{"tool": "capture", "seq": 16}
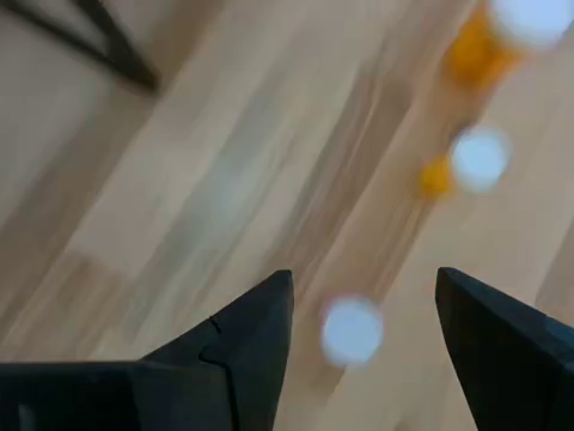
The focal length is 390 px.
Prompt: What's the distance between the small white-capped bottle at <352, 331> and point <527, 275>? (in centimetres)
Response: 14.6 centimetres

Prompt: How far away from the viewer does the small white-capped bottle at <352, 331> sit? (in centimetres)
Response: 17.2 centimetres

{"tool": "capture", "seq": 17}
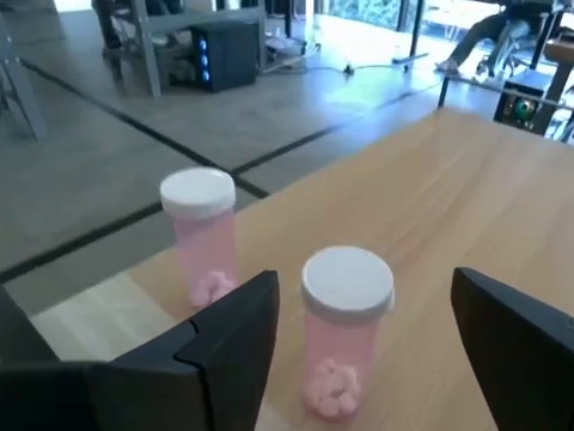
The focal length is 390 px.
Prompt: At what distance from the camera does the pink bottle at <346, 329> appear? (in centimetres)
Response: 10.7 centimetres

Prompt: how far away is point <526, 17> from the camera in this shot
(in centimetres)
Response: 330.8 centimetres

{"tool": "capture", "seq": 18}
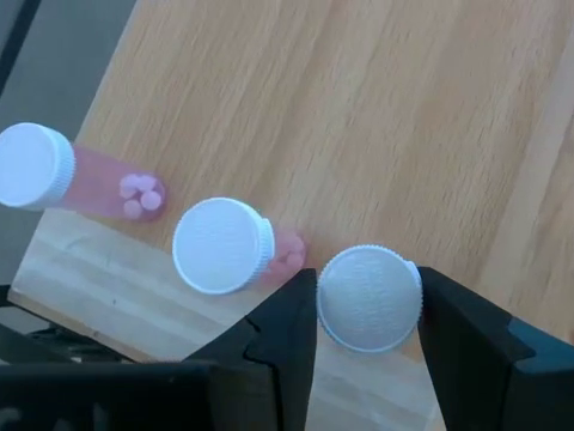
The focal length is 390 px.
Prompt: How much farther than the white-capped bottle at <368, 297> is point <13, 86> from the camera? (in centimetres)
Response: 139.2 centimetres

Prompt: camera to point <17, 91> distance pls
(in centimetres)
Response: 147.8 centimetres

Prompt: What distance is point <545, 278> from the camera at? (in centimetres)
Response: 26.5 centimetres

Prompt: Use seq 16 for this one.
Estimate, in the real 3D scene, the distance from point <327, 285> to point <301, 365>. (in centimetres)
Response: 5.0 centimetres

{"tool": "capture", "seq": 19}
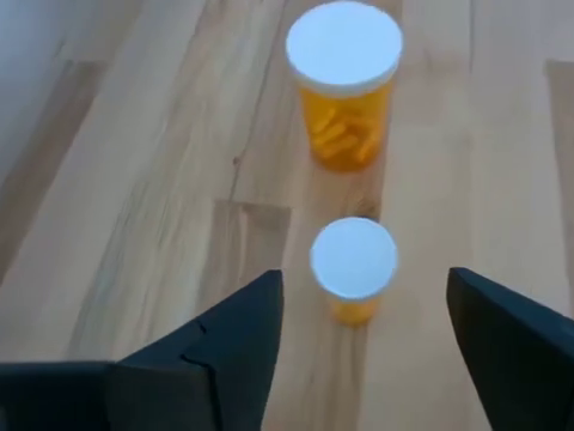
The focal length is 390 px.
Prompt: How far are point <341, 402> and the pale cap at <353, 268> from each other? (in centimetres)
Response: 7.4 centimetres

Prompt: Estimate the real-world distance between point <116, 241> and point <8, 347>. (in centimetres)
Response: 6.4 centimetres

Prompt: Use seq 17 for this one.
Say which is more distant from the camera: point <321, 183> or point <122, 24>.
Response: Point <122, 24>

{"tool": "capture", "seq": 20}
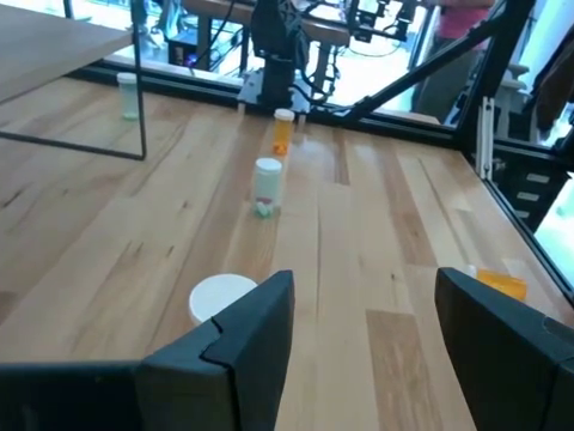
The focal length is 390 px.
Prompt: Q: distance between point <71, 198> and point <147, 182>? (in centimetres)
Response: 7.8 centimetres

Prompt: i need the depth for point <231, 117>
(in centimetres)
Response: 66.7 centimetres

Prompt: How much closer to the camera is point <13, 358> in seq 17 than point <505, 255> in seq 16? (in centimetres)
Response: 11.3 centimetres

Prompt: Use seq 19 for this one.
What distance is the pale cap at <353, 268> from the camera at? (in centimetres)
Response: 11.8 centimetres

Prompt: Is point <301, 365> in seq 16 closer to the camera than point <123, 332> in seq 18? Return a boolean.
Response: False

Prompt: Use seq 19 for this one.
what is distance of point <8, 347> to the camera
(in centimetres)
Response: 18.9 centimetres

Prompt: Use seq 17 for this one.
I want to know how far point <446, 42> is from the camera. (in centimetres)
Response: 404.9 centimetres

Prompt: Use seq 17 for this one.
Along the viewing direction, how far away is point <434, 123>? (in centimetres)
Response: 36.8 centimetres

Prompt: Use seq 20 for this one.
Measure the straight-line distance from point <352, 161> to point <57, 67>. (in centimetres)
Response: 40.0 centimetres

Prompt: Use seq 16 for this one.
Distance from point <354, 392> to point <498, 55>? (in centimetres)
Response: 21.1 centimetres

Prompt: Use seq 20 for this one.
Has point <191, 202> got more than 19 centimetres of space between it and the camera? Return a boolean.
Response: True

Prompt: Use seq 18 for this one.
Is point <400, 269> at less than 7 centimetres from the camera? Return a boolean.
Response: False

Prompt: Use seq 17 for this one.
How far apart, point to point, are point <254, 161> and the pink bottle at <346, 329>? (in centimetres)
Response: 231.1 centimetres

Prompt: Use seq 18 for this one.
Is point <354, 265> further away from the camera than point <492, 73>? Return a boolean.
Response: False

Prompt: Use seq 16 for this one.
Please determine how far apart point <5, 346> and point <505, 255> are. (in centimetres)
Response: 30.2 centimetres

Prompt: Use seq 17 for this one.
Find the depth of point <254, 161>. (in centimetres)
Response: 238.1 centimetres

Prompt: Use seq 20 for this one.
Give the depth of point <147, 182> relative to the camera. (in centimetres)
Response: 46.4 centimetres

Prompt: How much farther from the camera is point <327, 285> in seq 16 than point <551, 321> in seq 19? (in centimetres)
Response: 17.0 centimetres

